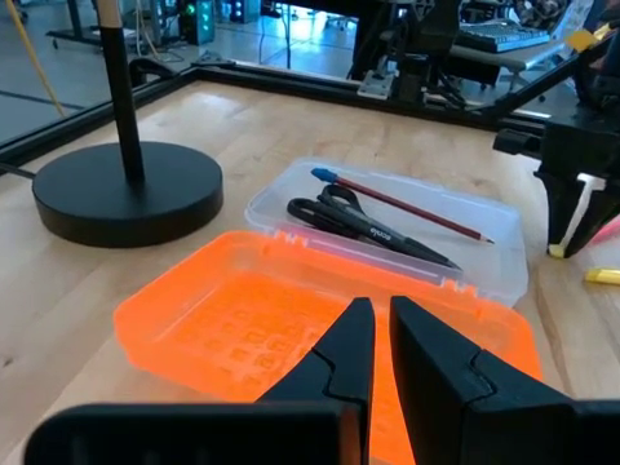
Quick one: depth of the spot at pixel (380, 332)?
Around 27.1 cm

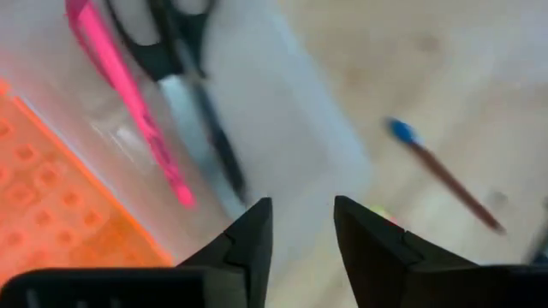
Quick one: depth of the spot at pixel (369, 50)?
Around 24.9 cm

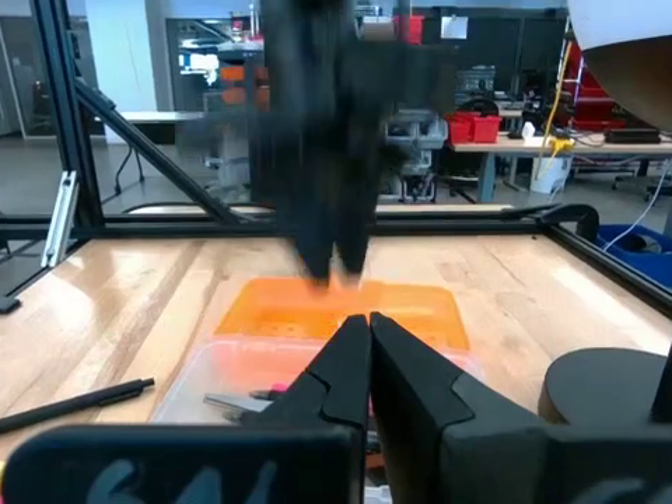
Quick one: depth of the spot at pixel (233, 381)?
Around 35.8 cm

